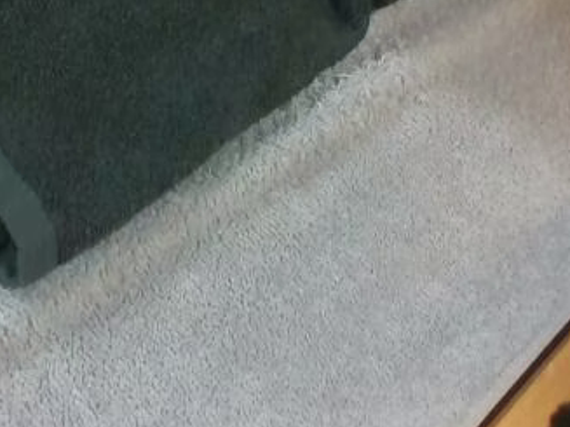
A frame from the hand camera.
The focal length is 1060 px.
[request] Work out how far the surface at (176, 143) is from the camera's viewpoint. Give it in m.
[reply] Estimated at 0.362 m.
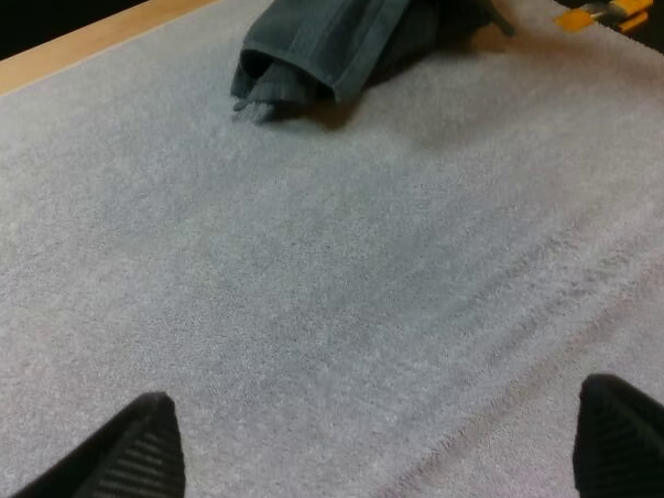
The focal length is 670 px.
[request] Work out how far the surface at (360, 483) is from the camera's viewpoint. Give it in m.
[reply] Estimated at 0.381 m.
